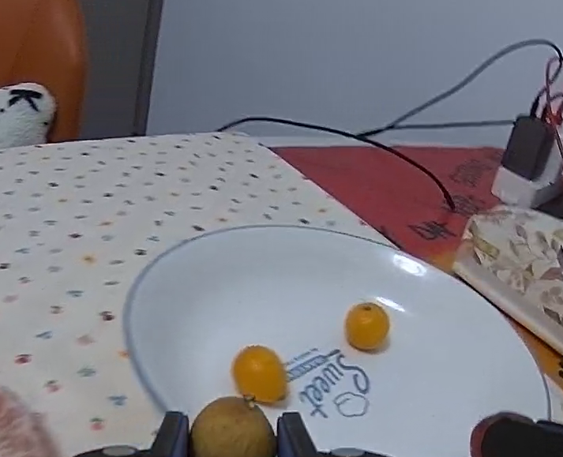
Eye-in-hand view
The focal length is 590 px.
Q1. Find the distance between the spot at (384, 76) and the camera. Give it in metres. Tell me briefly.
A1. It's about 1.080 metres away.

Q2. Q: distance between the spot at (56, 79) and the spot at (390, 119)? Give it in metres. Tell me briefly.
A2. ~0.607 metres

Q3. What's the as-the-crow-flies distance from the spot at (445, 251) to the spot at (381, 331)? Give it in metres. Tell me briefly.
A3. Estimated: 0.182 metres.

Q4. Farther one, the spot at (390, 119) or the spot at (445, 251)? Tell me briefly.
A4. The spot at (390, 119) is deeper.

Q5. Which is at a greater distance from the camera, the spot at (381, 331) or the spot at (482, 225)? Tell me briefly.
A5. The farther one is the spot at (482, 225).

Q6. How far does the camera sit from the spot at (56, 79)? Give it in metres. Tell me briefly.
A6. That's 0.762 metres.

